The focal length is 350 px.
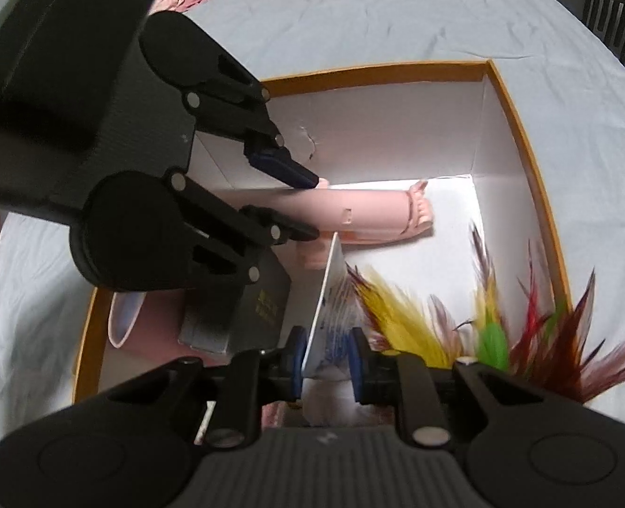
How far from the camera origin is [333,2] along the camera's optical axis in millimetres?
528

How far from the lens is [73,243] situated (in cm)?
9.0

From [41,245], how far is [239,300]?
1.314 feet

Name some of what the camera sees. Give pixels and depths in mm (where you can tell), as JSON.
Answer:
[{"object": "pink case", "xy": [123, 317], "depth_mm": 164}, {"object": "grey packet", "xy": [245, 307]}, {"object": "box", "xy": [516, 274]}]

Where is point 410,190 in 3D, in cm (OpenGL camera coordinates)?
(6.6, 4.3, -23.0)

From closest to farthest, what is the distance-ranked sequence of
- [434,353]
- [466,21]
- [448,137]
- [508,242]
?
[434,353]
[508,242]
[448,137]
[466,21]

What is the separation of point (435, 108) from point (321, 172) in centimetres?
10.8

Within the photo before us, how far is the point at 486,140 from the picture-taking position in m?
0.212

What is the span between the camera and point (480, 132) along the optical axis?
0.222m

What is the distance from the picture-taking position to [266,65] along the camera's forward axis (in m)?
0.446

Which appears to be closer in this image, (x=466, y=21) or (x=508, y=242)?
(x=508, y=242)

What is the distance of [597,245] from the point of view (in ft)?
0.747

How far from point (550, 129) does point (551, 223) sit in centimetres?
26.1

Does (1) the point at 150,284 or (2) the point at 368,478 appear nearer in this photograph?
(2) the point at 368,478

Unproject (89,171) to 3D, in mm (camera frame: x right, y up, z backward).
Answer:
(-66, 24, -88)

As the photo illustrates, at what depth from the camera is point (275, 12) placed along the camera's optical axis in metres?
0.551

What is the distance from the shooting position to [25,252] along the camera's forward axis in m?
0.390

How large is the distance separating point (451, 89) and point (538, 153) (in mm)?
158
